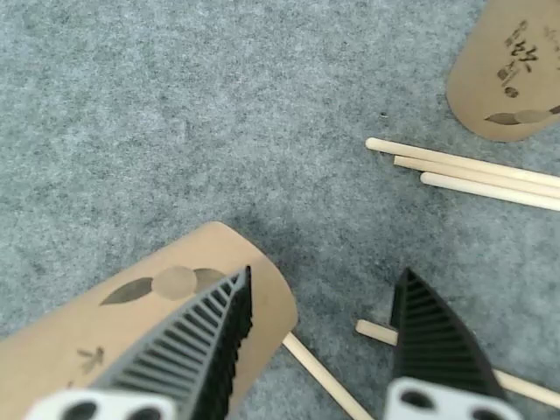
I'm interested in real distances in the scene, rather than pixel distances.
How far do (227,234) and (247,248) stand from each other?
0.010 metres

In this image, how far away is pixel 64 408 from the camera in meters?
0.071

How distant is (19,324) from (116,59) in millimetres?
118

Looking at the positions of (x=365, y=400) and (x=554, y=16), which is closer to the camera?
(x=554, y=16)

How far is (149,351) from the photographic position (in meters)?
0.089

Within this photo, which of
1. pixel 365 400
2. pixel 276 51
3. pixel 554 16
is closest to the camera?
pixel 554 16

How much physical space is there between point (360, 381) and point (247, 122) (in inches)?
4.49

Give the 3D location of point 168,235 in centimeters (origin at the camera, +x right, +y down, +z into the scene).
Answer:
(-4.5, 1.2, 16.3)

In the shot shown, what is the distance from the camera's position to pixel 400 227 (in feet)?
0.533

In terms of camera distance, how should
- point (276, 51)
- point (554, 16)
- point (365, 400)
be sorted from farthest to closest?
1. point (276, 51)
2. point (365, 400)
3. point (554, 16)

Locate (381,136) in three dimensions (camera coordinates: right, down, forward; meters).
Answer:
(0.045, -0.030, 0.170)

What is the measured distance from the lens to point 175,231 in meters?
0.163

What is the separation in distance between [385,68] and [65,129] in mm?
142

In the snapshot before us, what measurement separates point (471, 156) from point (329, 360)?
4.04 inches

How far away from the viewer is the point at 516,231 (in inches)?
6.36

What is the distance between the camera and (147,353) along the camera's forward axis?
0.289 feet

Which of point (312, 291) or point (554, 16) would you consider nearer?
point (554, 16)

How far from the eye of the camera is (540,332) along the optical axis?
0.511 feet

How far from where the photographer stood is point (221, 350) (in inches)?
3.72

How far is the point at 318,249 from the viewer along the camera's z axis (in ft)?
0.530

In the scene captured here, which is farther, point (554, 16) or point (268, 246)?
point (268, 246)

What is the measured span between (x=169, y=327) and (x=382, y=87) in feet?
0.439

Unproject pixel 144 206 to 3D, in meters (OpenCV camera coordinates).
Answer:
(-0.055, 0.000, 0.165)
